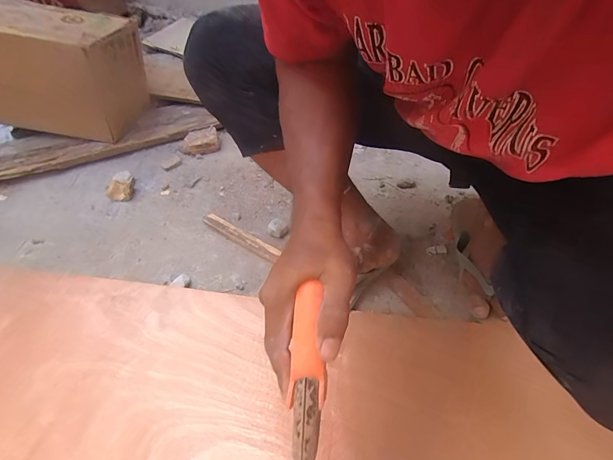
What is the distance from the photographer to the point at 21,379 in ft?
1.75

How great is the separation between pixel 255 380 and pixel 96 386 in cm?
24.4

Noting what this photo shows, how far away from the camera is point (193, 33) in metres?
0.49

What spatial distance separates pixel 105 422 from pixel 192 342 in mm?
158

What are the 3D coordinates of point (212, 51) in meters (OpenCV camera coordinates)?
(-0.131, -0.250, 0.483)

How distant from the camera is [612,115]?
0.16 m

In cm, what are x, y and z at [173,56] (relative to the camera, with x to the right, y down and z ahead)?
(-52.4, -68.0, 135.4)

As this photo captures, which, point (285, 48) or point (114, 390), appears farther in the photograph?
point (114, 390)

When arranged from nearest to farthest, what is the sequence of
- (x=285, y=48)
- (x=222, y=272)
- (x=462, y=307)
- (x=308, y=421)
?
(x=308, y=421), (x=285, y=48), (x=462, y=307), (x=222, y=272)

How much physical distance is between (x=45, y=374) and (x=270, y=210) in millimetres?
531

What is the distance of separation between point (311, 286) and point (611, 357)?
227 mm

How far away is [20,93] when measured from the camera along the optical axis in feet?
3.03

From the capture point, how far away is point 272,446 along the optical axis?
0.44 meters

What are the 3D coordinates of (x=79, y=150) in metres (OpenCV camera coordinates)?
(-0.685, -0.239, 1.040)

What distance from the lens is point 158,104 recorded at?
1229mm

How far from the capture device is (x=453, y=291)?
26.52 inches

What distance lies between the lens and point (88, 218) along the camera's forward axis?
0.90 metres

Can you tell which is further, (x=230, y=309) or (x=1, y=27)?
(x=1, y=27)

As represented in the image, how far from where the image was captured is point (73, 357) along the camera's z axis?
56.8 centimetres

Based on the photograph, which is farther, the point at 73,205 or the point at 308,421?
the point at 73,205

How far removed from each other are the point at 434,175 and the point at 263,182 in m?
0.46

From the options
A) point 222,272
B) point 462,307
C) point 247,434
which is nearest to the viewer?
point 247,434

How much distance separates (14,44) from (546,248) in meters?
1.23
